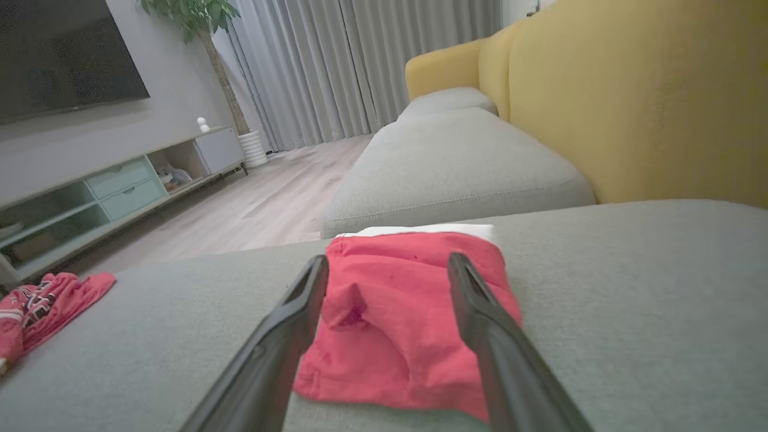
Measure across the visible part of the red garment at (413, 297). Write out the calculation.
Physical size ≈ 13.3 cm
Endpoints: (400, 407), (422, 232)
Size in the image = √((422 − 400)² + (407 − 232)²) = 176 px
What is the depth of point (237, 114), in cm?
309.7
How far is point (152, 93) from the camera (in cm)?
242.7
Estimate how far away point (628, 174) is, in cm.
47.9
